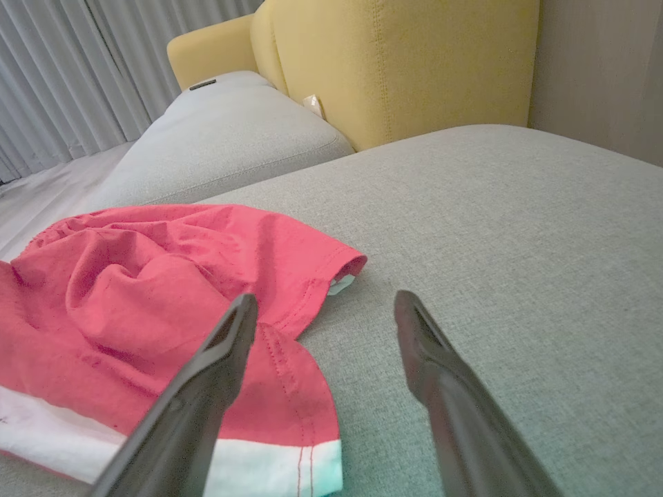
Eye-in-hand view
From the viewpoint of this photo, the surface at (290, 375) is 5.6 in away.
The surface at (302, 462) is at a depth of 5.1 in.
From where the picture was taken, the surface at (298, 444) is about 5.3 in away.
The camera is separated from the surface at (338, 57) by 27.0 in.
